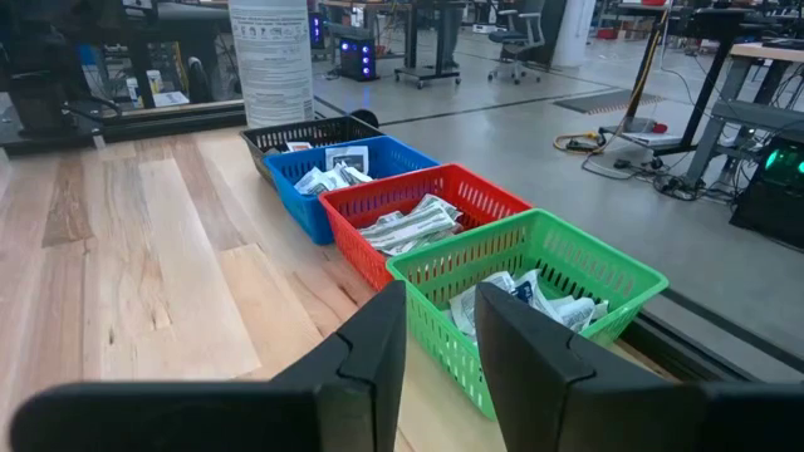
1. Does the green bin at 529,240 lie left or right of the jaws?
Right.
2. What is the forward (approach-axis) distance from the jaw tips to the green bin at 529,240 (millimeters)?
Approximately 218 millimetres.
